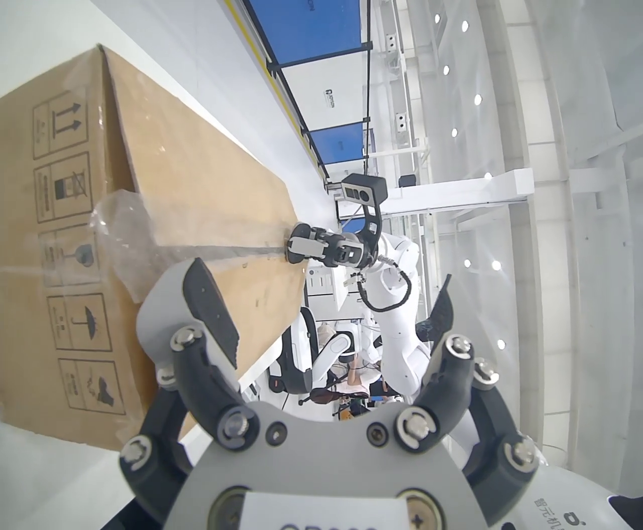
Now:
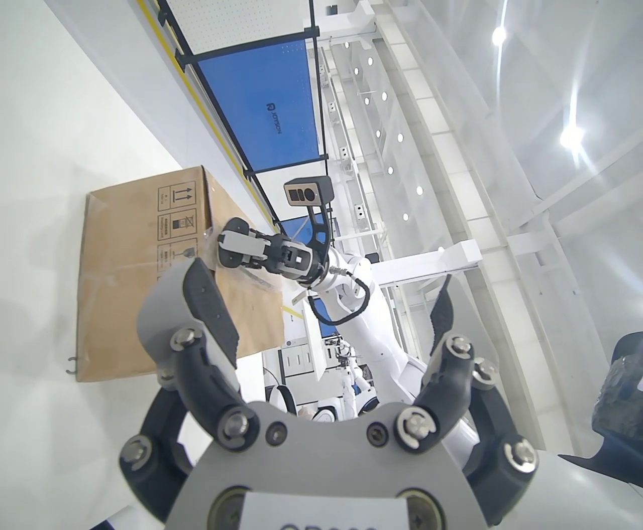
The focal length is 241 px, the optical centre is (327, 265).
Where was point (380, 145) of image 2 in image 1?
[438, 34]
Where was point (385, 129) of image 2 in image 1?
[447, 13]
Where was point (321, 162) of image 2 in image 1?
[363, 54]
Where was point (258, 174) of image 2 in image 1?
[284, 69]
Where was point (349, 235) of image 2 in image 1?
[385, 151]
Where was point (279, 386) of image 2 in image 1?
[301, 308]
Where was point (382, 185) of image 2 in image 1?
[433, 89]
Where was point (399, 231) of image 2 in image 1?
[444, 149]
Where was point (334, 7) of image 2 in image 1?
out of view
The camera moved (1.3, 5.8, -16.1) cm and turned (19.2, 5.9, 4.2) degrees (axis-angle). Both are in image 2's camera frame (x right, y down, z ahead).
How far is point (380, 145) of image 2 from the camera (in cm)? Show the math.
Match in image 1: (438, 34)
Lens distortion: too large to triangulate
Estimated depth ≈ 681.8 cm
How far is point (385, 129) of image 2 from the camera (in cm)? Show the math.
Match in image 1: (447, 13)
Lens distortion: too large to triangulate
Estimated depth ≈ 638.4 cm
